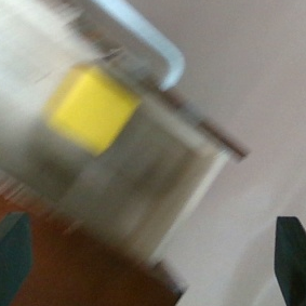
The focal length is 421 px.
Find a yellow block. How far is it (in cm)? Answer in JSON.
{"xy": [91, 112], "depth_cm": 32.6}
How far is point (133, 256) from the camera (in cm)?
31.1
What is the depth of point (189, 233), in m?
0.57
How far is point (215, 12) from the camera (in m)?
0.54
